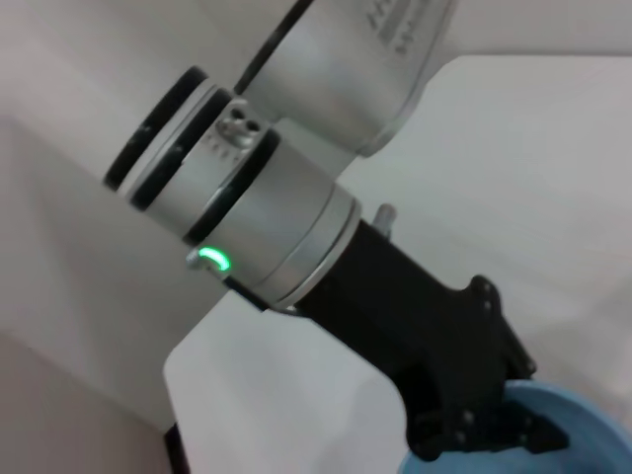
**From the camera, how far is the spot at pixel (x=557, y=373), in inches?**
The spot at pixel (x=557, y=373) sits about 16.3 in away.

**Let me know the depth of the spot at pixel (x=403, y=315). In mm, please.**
256 mm.

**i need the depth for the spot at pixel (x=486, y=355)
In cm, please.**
Roughly 26.9 cm.

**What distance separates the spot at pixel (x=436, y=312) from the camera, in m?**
Looks like 0.263 m.

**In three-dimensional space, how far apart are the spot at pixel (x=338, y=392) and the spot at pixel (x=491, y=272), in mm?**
~170 mm

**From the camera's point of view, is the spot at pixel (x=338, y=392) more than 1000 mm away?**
nope

